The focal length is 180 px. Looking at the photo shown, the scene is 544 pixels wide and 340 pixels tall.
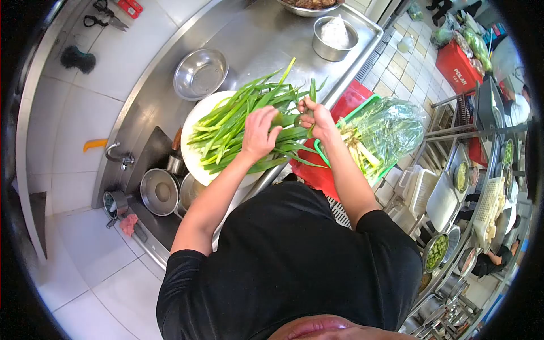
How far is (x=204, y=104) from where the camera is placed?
596 millimetres

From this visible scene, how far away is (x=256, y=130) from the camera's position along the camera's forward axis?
0.454 m

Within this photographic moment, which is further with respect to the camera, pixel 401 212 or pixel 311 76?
pixel 401 212

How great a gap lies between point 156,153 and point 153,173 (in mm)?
126

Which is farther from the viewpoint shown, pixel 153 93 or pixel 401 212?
pixel 401 212

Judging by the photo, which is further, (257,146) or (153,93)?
(153,93)

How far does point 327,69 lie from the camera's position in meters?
0.658

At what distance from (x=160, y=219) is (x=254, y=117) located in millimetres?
905

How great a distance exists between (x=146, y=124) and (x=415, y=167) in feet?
6.186

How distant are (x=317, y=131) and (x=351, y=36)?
504mm

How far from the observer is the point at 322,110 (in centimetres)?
43.8

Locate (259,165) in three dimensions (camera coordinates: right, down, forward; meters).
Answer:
(-0.046, 0.016, 0.591)

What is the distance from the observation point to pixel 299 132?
1.947ft

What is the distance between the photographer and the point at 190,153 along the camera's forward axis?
587 millimetres

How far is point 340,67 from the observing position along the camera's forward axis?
64.8 cm

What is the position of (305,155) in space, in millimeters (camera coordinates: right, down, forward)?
(190, -33, 990)

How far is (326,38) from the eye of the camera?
56.8cm

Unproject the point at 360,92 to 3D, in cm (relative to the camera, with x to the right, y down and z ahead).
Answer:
(52.5, -40.5, 89.4)

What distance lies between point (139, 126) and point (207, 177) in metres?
0.506

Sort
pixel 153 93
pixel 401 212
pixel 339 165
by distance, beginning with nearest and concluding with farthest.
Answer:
pixel 339 165 → pixel 153 93 → pixel 401 212

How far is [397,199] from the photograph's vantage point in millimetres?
1291

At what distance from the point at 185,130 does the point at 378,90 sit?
1.708 metres

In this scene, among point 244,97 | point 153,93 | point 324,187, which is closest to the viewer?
point 244,97
